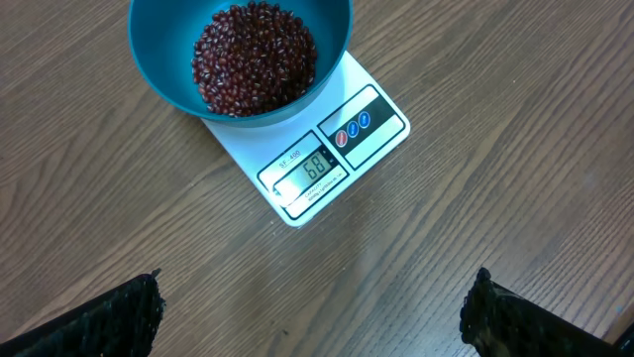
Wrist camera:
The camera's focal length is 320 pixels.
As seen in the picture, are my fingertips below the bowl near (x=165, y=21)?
yes
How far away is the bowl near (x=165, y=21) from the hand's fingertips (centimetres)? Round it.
27
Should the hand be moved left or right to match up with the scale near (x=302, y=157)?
left
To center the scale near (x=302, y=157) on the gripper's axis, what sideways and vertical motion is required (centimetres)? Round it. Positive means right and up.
-1, -4
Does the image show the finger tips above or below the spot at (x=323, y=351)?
above
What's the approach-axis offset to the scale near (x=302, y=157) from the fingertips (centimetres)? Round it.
21
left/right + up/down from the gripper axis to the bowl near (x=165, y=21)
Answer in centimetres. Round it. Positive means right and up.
-13, 7
